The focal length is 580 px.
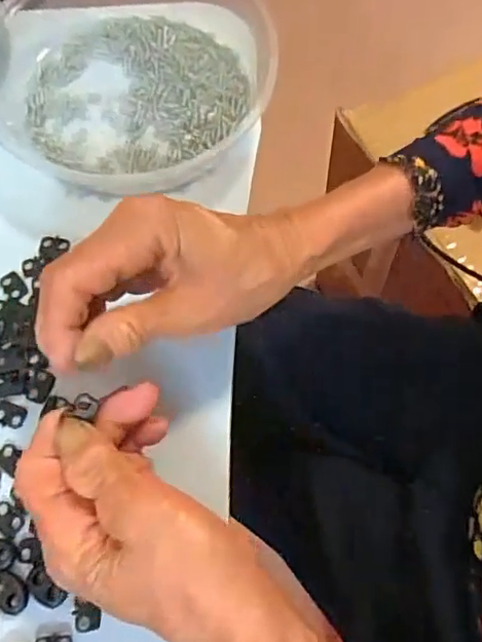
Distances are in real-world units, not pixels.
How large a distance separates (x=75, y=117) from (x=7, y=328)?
0.15 meters

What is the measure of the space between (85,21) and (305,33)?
1.57 metres

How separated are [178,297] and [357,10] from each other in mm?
1923

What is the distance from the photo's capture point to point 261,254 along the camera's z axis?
0.27m

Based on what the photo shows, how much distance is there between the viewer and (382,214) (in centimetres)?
29.6

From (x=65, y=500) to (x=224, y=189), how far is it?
8.67 inches

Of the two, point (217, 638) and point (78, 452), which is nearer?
point (217, 638)

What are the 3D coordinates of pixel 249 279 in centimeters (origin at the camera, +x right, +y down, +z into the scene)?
(0.4, -1.9, 26.4)

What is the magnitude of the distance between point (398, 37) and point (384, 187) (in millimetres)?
1931

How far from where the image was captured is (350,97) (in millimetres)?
2066

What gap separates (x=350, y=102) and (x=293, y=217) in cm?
197.2

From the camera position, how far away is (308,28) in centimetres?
179.8

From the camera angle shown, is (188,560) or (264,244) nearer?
(188,560)

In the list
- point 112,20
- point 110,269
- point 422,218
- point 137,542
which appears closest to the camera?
point 137,542

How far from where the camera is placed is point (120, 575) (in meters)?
0.23

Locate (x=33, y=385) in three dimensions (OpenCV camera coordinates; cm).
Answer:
(-11.6, 3.6, 33.1)

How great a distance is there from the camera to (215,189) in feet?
1.26

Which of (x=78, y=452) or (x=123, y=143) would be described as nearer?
(x=78, y=452)

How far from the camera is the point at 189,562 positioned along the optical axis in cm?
22.4

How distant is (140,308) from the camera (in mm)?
261

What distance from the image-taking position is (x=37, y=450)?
260 mm

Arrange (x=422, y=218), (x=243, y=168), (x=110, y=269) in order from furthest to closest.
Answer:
(x=243, y=168), (x=422, y=218), (x=110, y=269)

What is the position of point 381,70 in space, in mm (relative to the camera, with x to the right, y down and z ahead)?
(536, -956, 2178)
